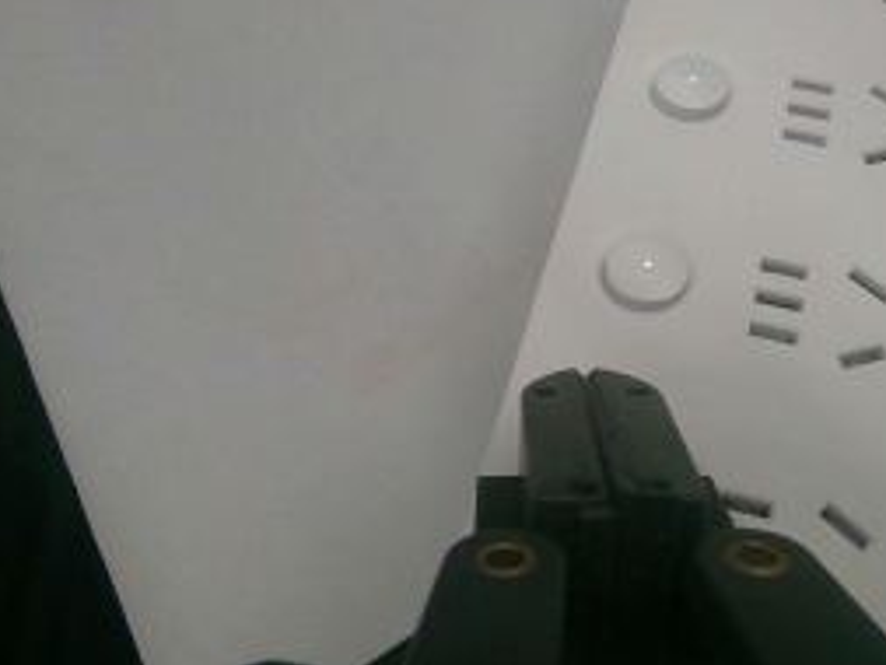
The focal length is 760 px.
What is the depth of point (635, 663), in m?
0.074
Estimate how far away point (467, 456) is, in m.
0.147
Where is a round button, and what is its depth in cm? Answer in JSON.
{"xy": [691, 82], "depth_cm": 14.1}
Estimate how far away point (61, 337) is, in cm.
15.9
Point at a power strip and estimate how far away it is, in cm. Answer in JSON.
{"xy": [747, 281], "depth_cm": 12.3}
